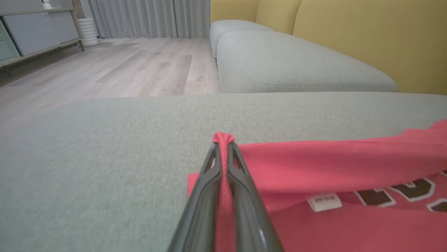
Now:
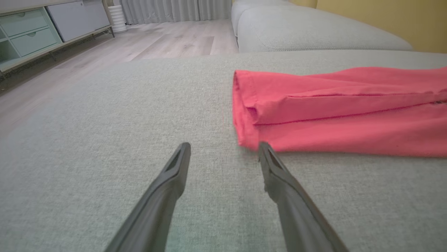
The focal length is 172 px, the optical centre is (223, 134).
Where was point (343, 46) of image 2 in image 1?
[331, 82]
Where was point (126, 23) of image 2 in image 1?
[98, 36]
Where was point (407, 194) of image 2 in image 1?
out of view
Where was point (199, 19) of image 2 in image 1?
[177, 36]
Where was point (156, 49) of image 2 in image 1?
[129, 66]
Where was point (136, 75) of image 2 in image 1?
[82, 138]
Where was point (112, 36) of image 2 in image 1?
[81, 50]
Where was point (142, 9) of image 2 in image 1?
[116, 23]
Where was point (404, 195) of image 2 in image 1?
out of view
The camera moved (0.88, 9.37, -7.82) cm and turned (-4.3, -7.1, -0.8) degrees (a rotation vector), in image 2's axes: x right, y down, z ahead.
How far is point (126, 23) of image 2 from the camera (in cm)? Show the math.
Match in image 1: (98, 36)
Lens distortion: too large to triangulate
Depth by eye ~ 320.5 cm
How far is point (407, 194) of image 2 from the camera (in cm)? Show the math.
Match in image 1: out of view, so can't triangulate
Depth by eye ~ 12.6 cm
